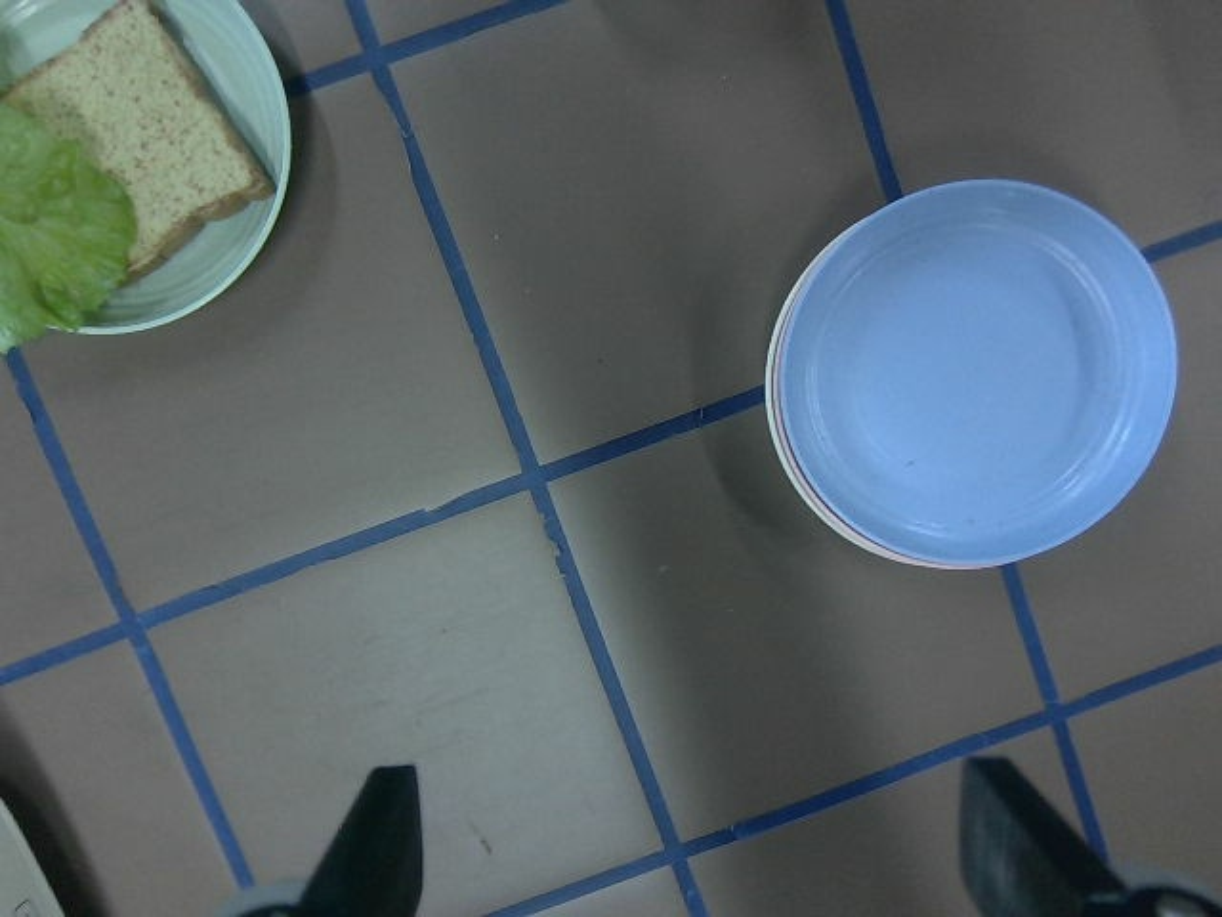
[INFO] the blue plate width (real) (inches): 8
